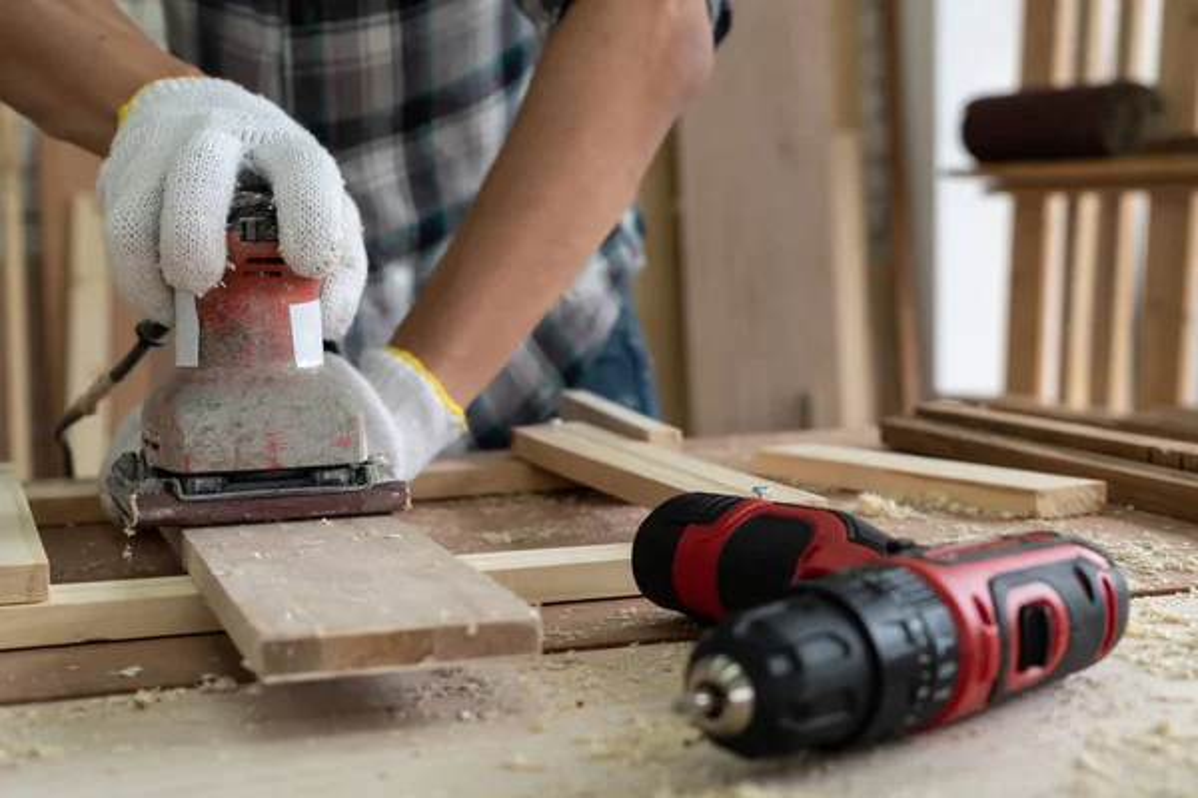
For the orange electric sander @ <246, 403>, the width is 4.2 inches.
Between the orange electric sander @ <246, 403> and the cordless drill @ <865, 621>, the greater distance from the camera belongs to the orange electric sander.
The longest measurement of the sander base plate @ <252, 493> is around 4.5 inches.
